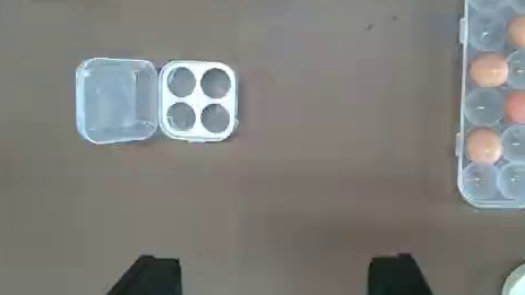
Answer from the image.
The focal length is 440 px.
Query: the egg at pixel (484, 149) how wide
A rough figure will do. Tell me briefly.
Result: I'd say 0.04 metres.
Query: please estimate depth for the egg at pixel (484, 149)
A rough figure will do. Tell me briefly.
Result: Depth: 0.55 metres.
